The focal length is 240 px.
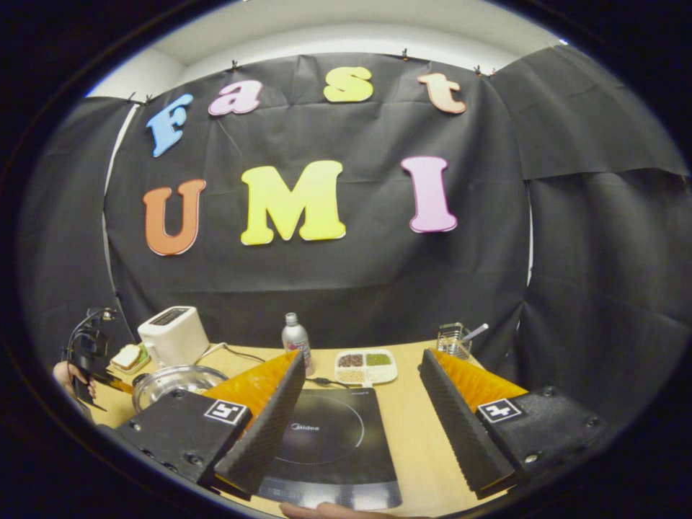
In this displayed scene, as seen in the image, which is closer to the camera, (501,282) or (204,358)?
(204,358)

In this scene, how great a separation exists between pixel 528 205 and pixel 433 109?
1.909 feet

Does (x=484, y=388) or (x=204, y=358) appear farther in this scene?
(x=204, y=358)

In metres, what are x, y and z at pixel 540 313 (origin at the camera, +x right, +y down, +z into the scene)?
(0.747, 0.232, 0.642)

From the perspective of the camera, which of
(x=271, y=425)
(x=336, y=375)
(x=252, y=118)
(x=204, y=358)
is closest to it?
(x=271, y=425)

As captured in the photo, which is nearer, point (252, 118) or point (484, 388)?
point (484, 388)

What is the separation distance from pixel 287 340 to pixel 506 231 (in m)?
0.84

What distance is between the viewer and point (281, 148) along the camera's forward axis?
2.420ft

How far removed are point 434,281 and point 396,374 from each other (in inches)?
16.04

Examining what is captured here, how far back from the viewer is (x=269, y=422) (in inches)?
2.72

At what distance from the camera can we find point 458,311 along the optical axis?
0.78 meters

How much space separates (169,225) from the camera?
0.74 m

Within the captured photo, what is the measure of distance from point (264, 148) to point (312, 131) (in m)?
0.19

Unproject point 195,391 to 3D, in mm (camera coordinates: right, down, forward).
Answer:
(-379, 360, 391)

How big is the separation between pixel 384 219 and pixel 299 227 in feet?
0.95

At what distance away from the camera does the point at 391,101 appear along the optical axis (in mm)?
723

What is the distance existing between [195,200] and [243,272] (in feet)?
1.24

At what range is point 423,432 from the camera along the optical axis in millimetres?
305

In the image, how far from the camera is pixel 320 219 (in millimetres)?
777

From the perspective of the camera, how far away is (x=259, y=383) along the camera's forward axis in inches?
3.92

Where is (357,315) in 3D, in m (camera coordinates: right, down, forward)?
(0.038, 0.223, 0.800)

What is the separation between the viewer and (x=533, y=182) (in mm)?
633

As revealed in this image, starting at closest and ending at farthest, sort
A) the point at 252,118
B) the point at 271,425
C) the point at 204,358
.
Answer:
1. the point at 271,425
2. the point at 204,358
3. the point at 252,118
